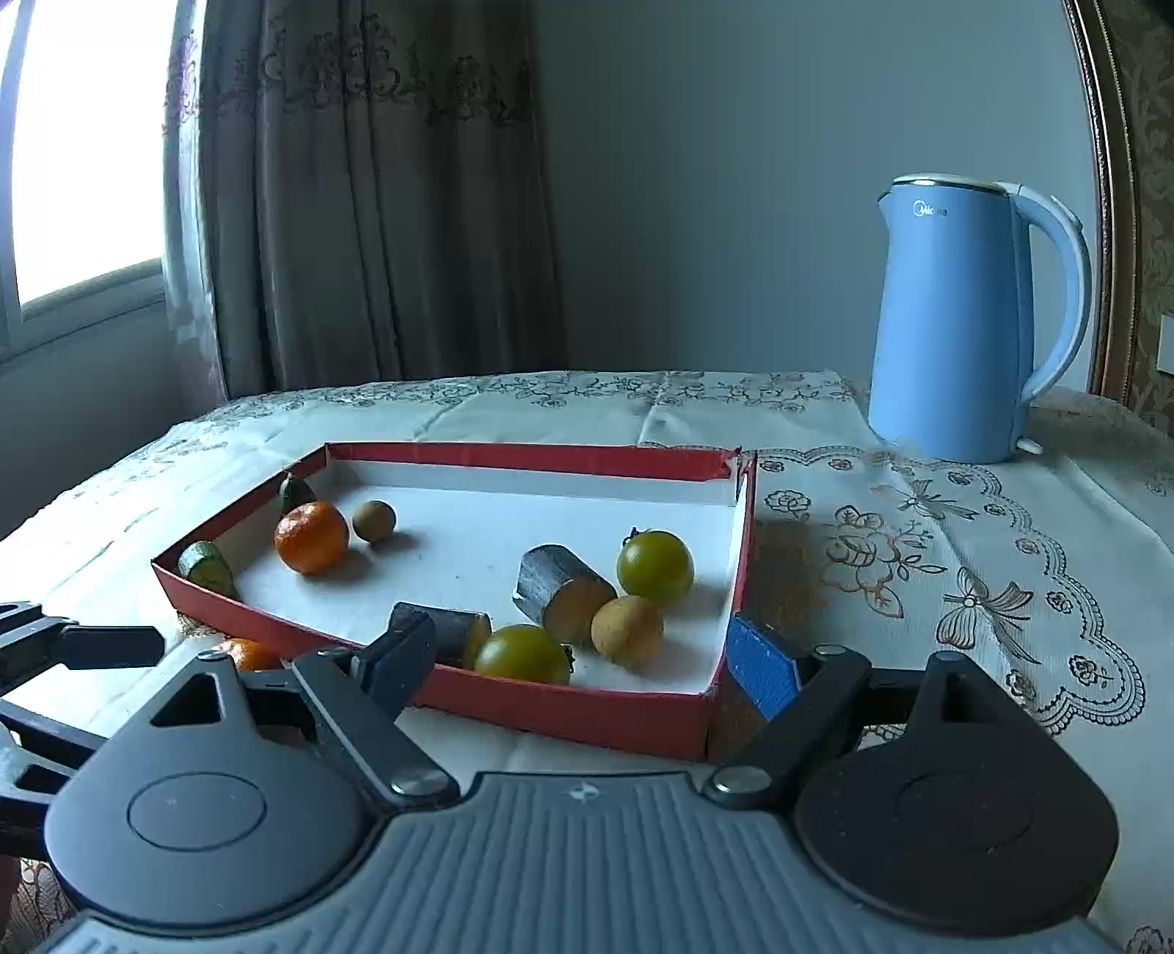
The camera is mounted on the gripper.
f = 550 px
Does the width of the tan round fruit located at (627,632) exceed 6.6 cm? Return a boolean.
false
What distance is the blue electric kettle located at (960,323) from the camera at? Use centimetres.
around 34 cm
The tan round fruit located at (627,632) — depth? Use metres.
around 0.21 m
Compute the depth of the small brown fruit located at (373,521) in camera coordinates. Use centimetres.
around 31 cm
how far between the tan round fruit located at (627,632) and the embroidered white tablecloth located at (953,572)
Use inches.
around 7 in
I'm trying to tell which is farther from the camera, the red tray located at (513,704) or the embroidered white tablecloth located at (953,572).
the embroidered white tablecloth
